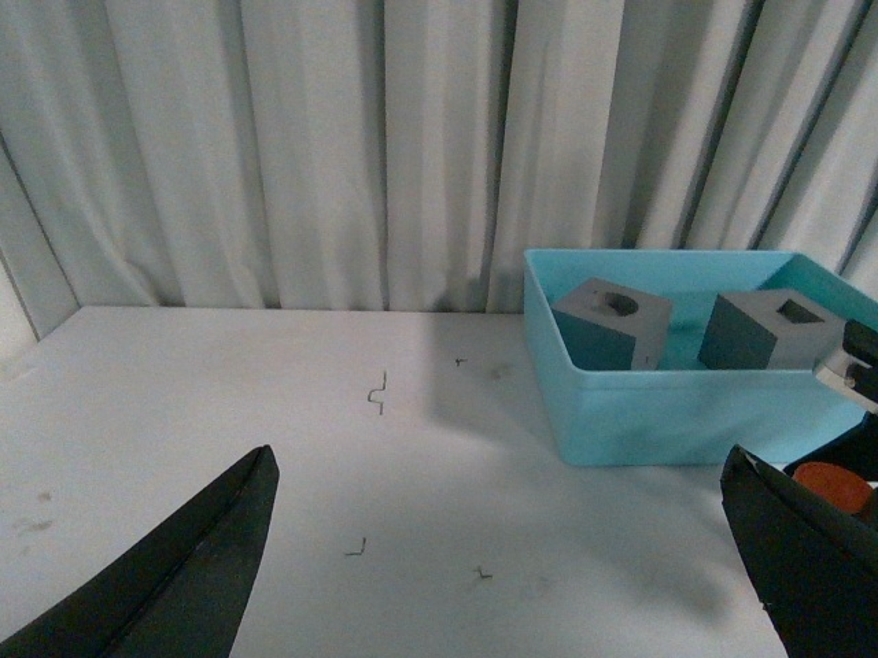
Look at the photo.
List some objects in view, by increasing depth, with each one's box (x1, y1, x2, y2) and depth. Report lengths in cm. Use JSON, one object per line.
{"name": "light blue bin", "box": [524, 249, 878, 466], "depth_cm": 42.1}
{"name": "gray block", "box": [551, 278, 672, 370], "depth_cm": 49.2}
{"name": "gray block", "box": [698, 289, 844, 370], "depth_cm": 49.6}

